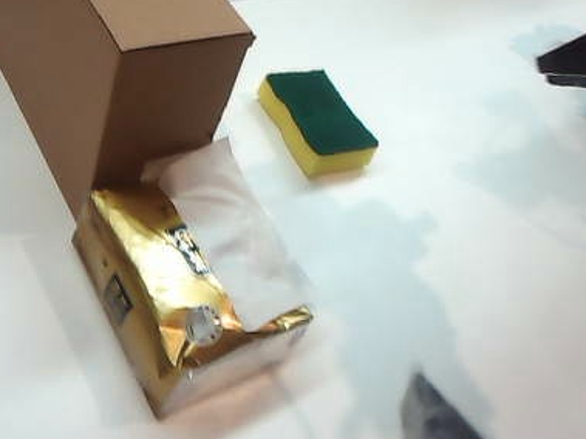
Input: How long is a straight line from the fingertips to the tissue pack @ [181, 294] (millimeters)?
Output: 326
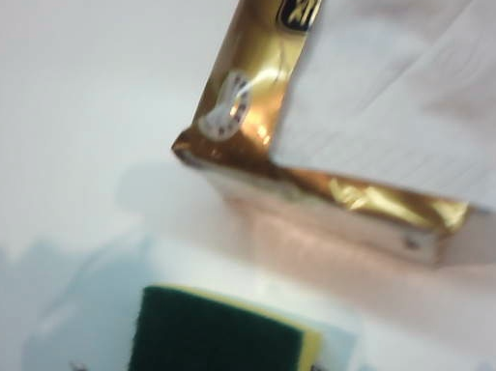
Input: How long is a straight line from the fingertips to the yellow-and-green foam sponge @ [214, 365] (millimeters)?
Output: 67
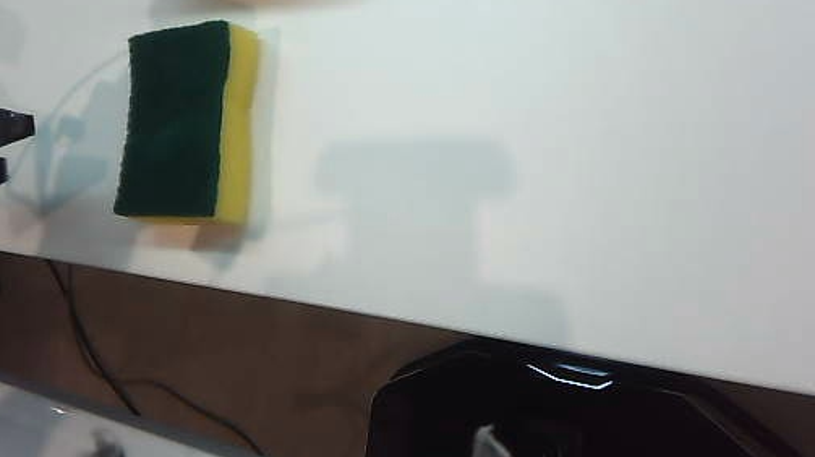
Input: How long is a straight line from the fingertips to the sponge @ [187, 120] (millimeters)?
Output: 304
